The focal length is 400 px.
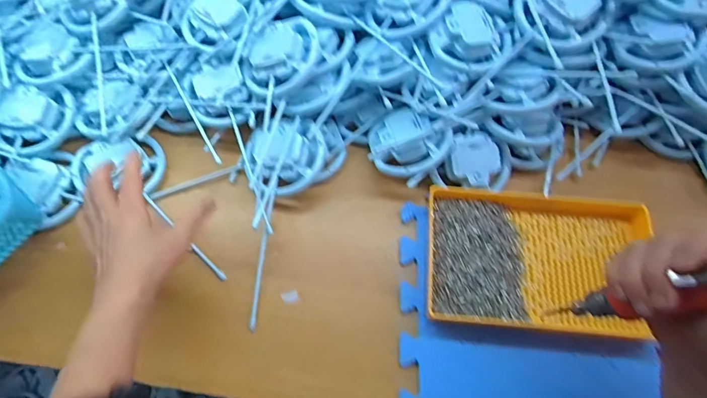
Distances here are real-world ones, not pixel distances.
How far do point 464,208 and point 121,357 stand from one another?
367 mm

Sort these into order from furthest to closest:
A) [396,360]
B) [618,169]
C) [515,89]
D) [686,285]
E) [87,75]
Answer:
1. [618,169]
2. [87,75]
3. [515,89]
4. [396,360]
5. [686,285]

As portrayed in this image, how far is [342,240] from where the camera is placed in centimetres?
50.1

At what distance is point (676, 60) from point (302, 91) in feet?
1.441

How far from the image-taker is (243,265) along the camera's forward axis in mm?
472

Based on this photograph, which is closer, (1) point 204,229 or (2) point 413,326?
(2) point 413,326

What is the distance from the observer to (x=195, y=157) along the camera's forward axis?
546 mm

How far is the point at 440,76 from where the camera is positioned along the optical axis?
0.481 meters

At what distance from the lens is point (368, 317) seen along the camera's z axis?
1.478 feet

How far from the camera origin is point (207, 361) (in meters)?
0.428

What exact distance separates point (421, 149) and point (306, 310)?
22.7 cm

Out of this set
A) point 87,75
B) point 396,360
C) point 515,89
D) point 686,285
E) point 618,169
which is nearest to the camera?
point 686,285

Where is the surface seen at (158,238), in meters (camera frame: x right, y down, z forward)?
(-0.179, 0.036, 0.372)

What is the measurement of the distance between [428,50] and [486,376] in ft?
1.199

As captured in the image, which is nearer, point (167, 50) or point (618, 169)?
point (167, 50)

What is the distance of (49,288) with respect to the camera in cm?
47.3

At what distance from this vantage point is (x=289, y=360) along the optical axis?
432 millimetres

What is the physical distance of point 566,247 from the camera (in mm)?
474

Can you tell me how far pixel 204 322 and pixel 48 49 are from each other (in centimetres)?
40.4

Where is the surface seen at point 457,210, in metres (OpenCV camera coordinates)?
(0.122, 0.014, 0.474)

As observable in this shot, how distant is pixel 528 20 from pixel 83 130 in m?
0.554

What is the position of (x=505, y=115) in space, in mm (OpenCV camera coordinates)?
(186, -102, 493)
